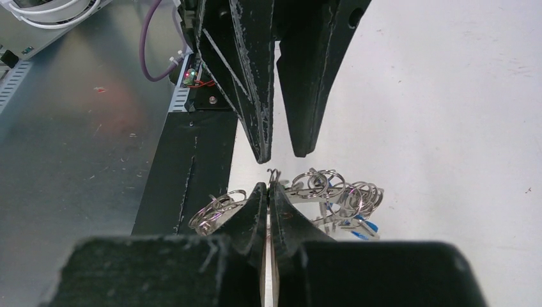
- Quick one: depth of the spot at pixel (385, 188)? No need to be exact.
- approximately 38 cm
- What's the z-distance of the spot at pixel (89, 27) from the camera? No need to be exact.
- approximately 62 cm
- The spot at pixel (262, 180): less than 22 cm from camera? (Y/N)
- N
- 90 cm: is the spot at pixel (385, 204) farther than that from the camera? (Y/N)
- N
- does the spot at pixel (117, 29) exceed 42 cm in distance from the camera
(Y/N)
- Y
